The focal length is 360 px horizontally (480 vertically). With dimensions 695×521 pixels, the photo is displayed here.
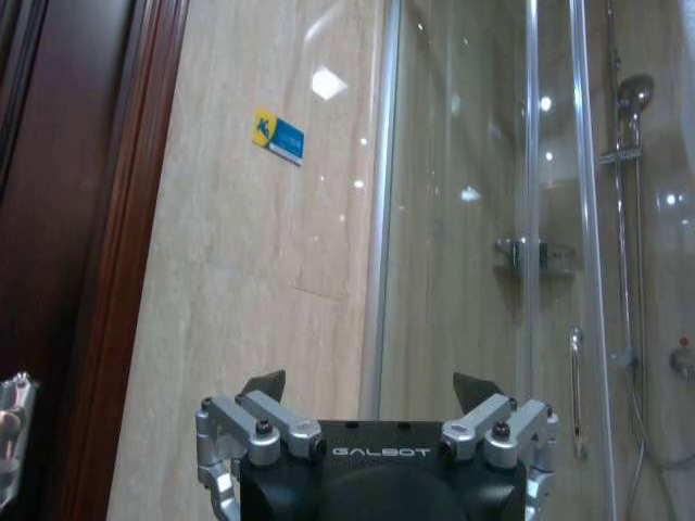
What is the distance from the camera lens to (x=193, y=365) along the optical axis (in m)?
0.611

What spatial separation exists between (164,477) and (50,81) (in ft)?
1.733

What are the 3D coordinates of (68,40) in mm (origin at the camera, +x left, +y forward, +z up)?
(494, 615, 294)

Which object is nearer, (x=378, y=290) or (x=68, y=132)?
(x=68, y=132)

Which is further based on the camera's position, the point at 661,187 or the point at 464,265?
the point at 661,187

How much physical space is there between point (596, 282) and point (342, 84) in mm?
647

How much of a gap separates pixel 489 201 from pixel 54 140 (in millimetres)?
796

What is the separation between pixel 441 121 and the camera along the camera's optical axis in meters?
0.879

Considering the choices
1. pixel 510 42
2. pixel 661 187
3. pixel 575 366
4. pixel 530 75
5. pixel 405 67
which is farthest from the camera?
pixel 661 187

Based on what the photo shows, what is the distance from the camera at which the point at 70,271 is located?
58.3 cm

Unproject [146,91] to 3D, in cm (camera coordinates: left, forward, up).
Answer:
(34.6, 59.0, 21.8)

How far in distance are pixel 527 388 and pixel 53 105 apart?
2.887 feet

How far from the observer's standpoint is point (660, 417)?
1.080 m

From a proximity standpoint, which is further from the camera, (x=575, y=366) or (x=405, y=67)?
(x=405, y=67)

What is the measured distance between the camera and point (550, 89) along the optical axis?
68.6cm

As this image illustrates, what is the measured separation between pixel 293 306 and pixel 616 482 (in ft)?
1.946

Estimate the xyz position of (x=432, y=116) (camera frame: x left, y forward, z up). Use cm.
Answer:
(-20.3, 90.1, 28.5)

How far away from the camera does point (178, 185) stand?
2.037 feet

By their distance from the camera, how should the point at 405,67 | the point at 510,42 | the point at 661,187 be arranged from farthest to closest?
the point at 661,187 > the point at 405,67 > the point at 510,42

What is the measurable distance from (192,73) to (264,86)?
0.482 ft

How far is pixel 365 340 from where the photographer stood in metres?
0.865

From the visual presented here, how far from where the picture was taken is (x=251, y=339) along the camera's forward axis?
0.684 meters

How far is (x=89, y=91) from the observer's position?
62.7 cm
